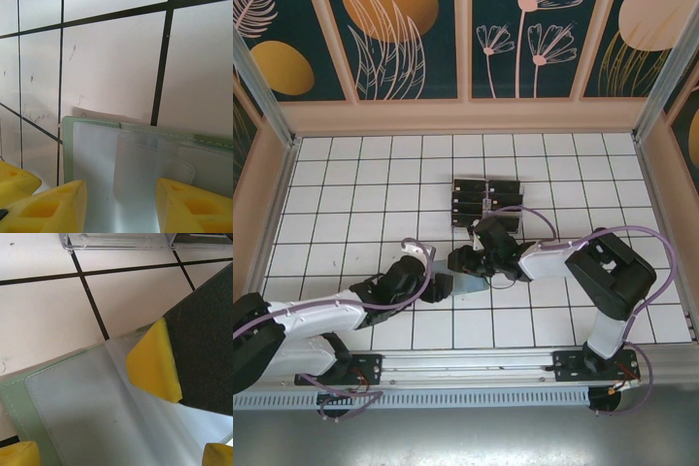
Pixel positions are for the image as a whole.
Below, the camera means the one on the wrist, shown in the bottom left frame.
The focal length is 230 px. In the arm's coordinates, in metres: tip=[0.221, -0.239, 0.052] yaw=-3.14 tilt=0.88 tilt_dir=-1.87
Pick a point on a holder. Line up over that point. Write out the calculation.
Holder: at (84, 421)
Spot straight below the gripper: (95, 454)
Gap right in the image ≈ -0.008 m
Gap up in the image ≈ 0.018 m
Image right, in the arm's axes = (cos(yaw), sin(yaw)) = (cos(-3.14), sin(-3.14)) = (-1.000, -0.002)
Image up, in the arm's axes = (-sin(yaw), cos(yaw)) = (0.002, -1.000)
Move = gap right * image right + gap up * image up = -0.008 * (-1.000, -0.002) + 0.018 * (0.002, -1.000) = (0.008, -0.018) m
Target = tip + move = (0.221, -0.239) + (0.008, -0.018) = (0.229, -0.257) m
Length of the move = sqrt(0.008^2 + (-0.018)^2) = 0.01970 m
Lined up to begin with (within 0.02 m)? 0.01970 < 0.02, so yes
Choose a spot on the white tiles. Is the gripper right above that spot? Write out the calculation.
White tiles: at (21, 318)
Spot straight below the gripper: (95, 454)
Gap right in the image ≈ -0.053 m
Gap up in the image ≈ 0.081 m
Image right, in the arm's axes = (cos(yaw), sin(yaw)) = (cos(-3.14), sin(-3.14)) = (-1.000, -0.002)
Image up, in the arm's axes = (-sin(yaw), cos(yaw)) = (0.002, -1.000)
Move = gap right * image right + gap up * image up = -0.053 * (-1.000, -0.002) + 0.081 * (0.002, -1.000) = (0.053, -0.081) m
Target = tip + move = (0.221, -0.239) + (0.053, -0.081) = (0.274, -0.320) m
Length of the move = sqrt(0.053^2 + (-0.081)^2) = 0.097 m
Lined up (within 0.02 m)? 0.097 >= 0.02, so no
